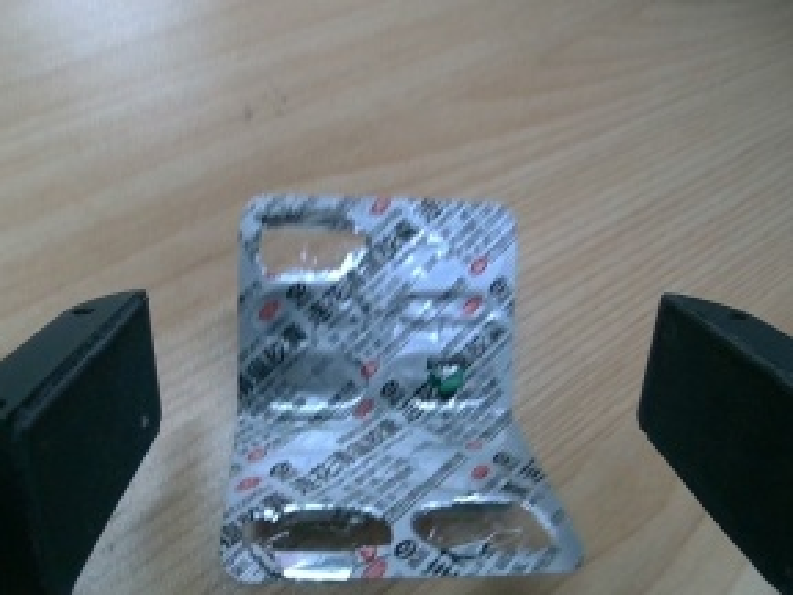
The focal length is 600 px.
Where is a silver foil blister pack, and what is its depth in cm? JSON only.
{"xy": [378, 395], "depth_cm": 12.2}
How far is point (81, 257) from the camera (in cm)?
13.8
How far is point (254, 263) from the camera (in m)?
0.12
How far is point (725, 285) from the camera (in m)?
0.15
